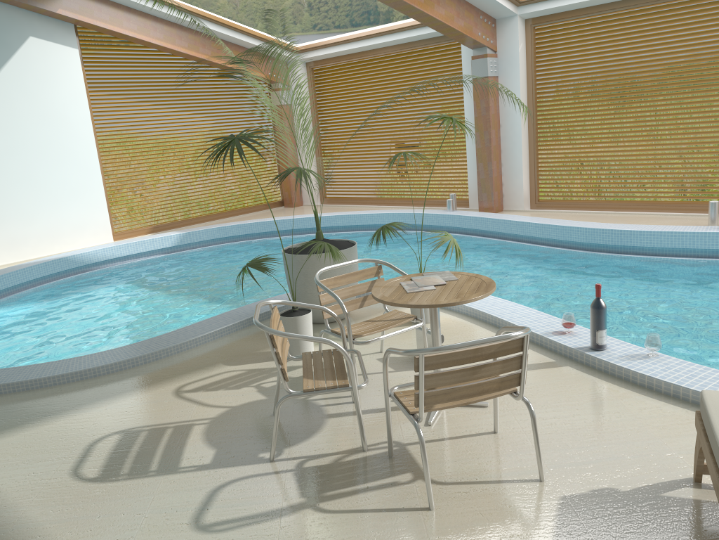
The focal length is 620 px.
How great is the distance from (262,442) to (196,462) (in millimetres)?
362

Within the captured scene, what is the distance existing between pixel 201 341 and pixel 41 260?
562 cm

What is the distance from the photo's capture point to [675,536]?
7.88ft

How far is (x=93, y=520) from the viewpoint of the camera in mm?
2857

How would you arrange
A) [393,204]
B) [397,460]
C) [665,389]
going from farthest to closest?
[393,204], [665,389], [397,460]

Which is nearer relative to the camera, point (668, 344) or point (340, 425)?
point (340, 425)

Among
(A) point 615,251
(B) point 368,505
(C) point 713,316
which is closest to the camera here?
(B) point 368,505

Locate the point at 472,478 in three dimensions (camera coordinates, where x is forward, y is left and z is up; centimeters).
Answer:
(291, -53, -97)

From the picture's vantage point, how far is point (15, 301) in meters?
8.41

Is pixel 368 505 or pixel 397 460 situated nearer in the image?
pixel 368 505

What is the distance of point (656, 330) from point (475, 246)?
4.15 meters

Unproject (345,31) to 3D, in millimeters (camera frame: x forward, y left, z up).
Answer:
(17965, 415, 6857)

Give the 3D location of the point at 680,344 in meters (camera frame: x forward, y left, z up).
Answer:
(4.91, -2.53, -0.58)

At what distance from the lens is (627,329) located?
17.5 ft

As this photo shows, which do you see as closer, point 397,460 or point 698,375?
point 397,460

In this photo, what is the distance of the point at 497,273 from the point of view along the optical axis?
7.57 m

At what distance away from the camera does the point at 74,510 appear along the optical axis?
9.68ft

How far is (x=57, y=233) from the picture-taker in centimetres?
1030

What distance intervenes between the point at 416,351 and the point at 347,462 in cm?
88

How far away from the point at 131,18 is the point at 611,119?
26.4 feet

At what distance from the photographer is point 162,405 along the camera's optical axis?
4.04m

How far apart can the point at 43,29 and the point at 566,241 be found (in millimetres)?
8660

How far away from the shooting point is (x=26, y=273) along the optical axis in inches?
356
